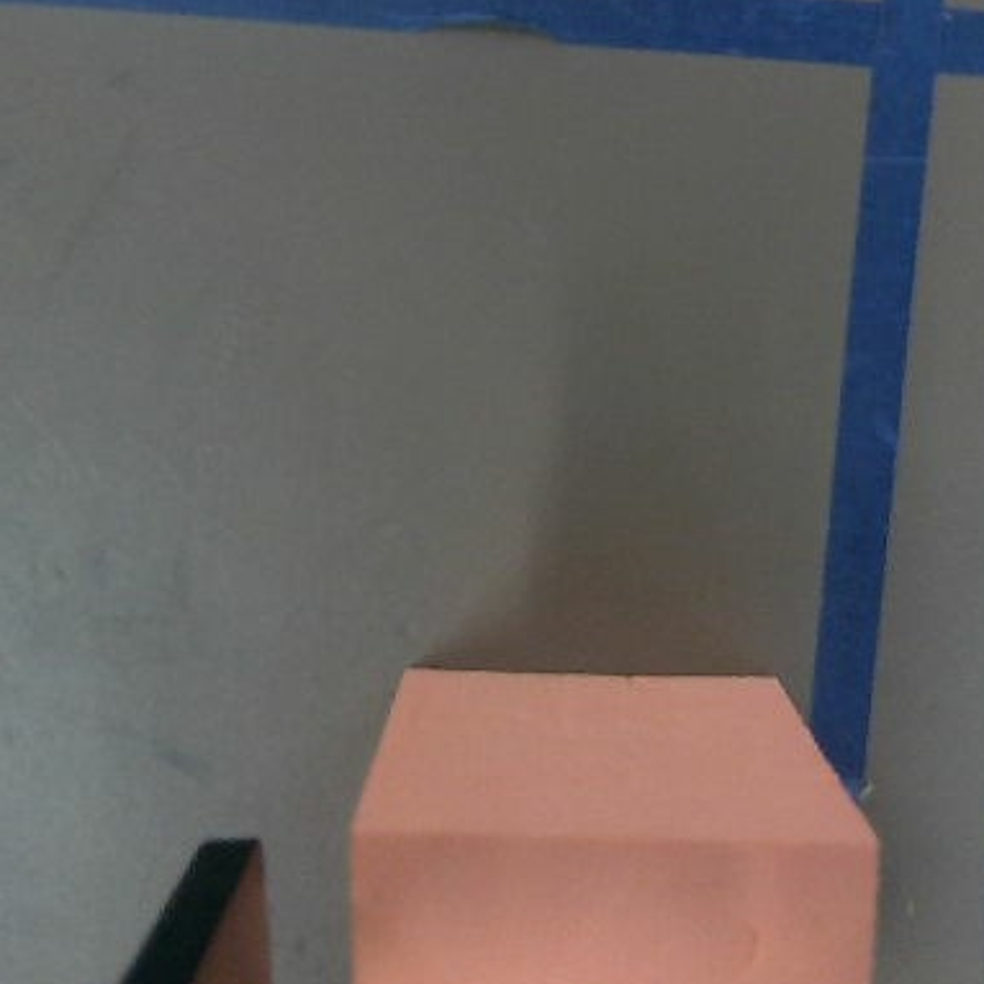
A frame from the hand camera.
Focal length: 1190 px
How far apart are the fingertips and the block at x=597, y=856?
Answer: 1.0in
